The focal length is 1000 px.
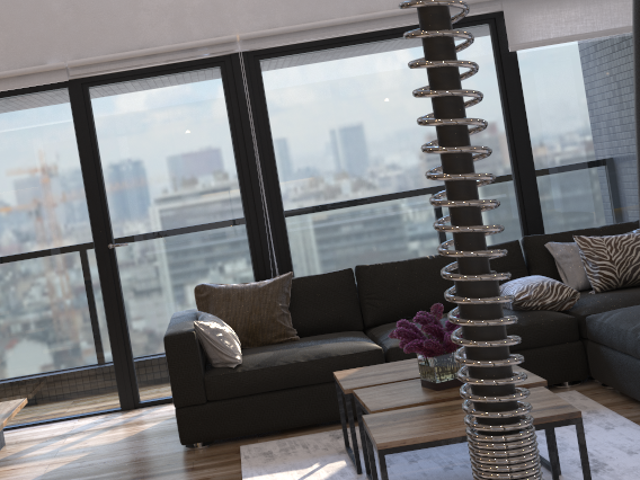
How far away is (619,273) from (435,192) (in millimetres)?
1315

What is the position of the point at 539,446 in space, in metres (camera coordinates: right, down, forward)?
(0.87, 0.83, 4.10)

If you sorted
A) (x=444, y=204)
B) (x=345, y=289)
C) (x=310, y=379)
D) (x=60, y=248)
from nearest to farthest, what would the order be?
(x=444, y=204), (x=310, y=379), (x=345, y=289), (x=60, y=248)

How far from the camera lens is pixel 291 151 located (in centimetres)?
615

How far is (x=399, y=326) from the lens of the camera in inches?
151

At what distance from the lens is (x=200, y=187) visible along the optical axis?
6.10 metres

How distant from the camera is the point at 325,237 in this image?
6.19 meters

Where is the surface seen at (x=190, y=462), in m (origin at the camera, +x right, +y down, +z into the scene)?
(-0.60, 1.04, 4.65)

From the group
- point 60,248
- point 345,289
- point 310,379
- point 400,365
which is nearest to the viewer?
point 400,365

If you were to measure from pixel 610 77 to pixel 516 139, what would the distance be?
709 mm

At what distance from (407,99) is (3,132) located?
97.7 inches

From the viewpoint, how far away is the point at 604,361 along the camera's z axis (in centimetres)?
478

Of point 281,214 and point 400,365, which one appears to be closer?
point 400,365

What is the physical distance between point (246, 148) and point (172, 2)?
98 centimetres

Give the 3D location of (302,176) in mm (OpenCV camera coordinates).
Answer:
(-110, -393, 6159)

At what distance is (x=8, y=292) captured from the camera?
5994 mm

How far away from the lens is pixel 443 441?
10.5ft

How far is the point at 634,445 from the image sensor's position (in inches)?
155

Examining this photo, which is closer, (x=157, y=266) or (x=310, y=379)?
(x=310, y=379)

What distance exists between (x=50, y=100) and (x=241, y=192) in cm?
129

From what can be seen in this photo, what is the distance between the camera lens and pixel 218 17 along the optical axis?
598 centimetres

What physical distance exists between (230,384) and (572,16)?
3151 mm
